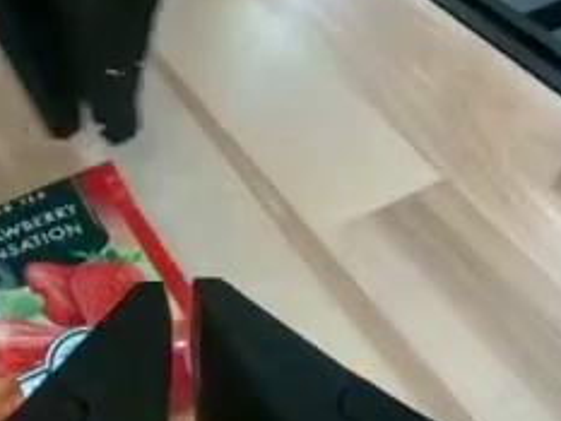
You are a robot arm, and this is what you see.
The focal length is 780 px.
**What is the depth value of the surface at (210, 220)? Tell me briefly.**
Maybe 21.7 cm.

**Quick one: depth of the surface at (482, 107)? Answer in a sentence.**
The depth is 25.8 cm.

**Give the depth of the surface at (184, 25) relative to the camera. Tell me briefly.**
27.4 cm or so.

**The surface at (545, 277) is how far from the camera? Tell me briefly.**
Estimated at 21.7 cm.

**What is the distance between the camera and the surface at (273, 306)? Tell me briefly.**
Around 20.1 cm.

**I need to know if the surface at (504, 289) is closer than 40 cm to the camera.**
Yep.

